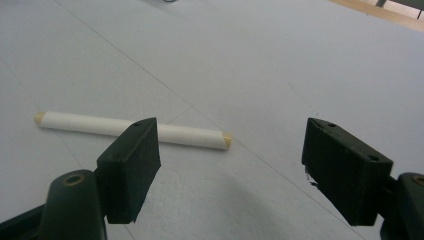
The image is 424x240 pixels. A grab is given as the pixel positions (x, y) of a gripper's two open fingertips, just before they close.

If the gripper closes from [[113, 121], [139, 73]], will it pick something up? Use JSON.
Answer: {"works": false, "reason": "finger_hits_object"}

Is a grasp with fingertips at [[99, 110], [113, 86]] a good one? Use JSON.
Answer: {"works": false, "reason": "misses"}

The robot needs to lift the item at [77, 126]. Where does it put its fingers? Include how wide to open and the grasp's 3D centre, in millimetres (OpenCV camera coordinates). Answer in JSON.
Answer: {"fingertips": [[77, 145], [95, 111]], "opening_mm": 33, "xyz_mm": [-96, 6, 167]}

